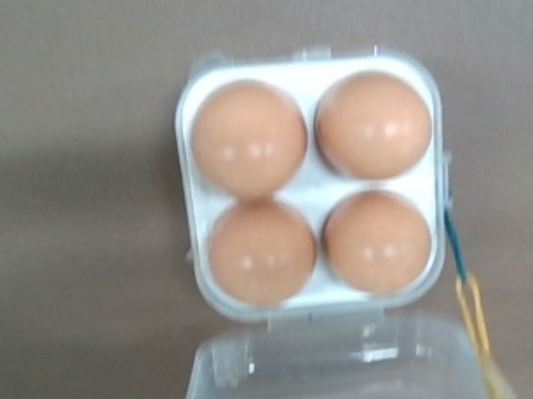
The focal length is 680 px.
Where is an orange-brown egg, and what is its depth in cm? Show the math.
Location: (377, 236)
Edge pixels: (324, 243), (431, 243)
Size in pixels = 431 - 324 = 107 px
Real size ≈ 4.0 cm
Distance = focal length * real size / size in pixels = 680 * 4.0 / 107 = 25.4 cm
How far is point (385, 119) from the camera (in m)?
0.237
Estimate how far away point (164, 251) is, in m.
0.301
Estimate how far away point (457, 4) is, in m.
0.283
